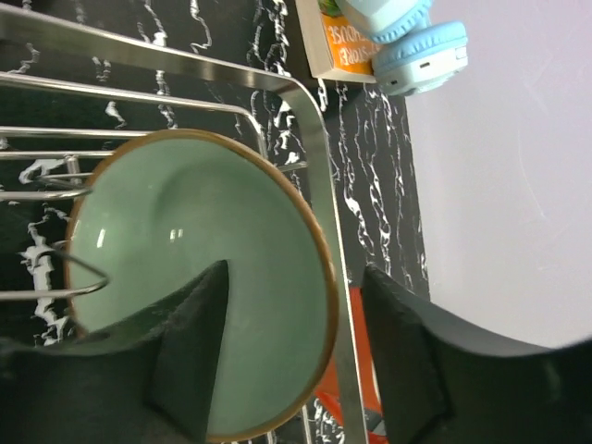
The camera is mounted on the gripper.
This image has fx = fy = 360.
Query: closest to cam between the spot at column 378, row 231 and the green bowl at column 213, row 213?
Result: the green bowl at column 213, row 213
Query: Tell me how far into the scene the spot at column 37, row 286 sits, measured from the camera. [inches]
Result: around 6.9 in
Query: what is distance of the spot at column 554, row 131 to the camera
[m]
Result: around 0.460 m
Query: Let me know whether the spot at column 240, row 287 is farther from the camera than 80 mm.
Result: yes
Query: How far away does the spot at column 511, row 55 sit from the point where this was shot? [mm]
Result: around 474 mm
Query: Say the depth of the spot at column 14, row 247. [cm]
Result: around 17.0 cm
